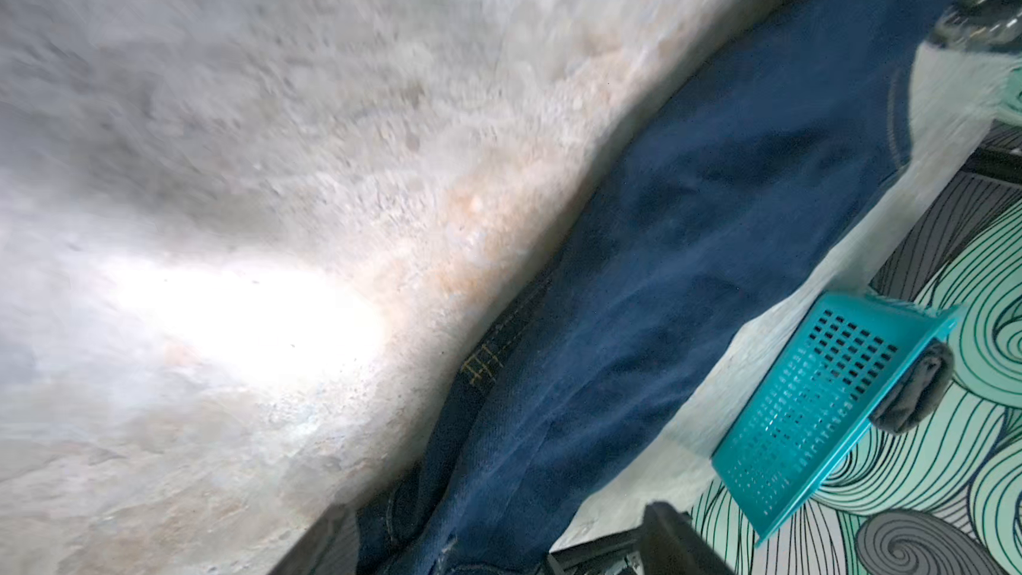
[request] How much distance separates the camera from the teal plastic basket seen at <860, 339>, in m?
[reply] 0.430
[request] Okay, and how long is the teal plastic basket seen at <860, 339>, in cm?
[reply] 31.0
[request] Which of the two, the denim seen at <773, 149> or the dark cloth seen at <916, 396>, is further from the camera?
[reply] dark cloth
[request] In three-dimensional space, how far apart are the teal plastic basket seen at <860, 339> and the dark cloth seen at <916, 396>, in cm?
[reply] 7.1
